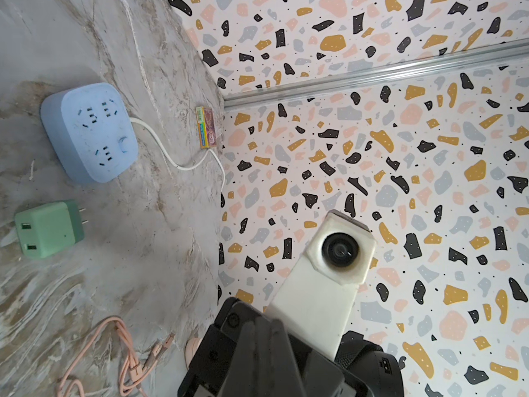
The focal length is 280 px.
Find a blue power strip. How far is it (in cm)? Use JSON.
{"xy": [88, 132], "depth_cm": 29.3}
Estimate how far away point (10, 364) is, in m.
0.230
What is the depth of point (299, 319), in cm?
16.1
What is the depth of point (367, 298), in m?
0.672
